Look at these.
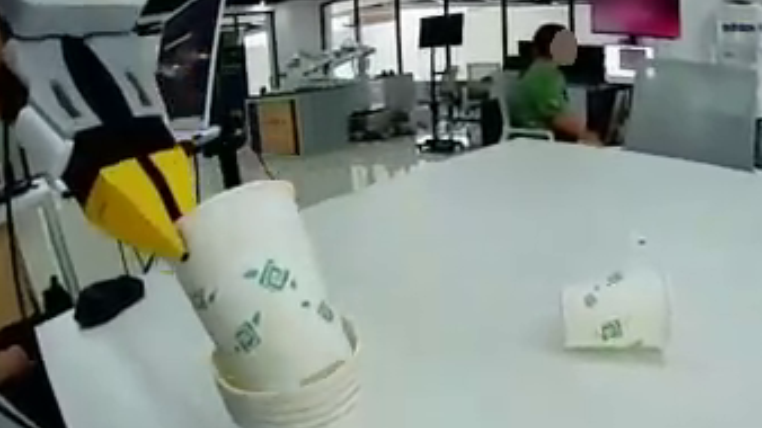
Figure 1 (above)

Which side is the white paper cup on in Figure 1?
right
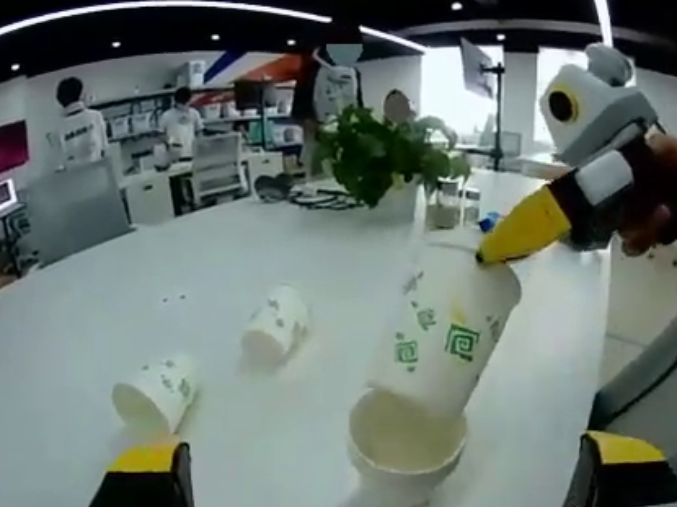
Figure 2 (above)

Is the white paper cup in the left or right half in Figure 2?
right
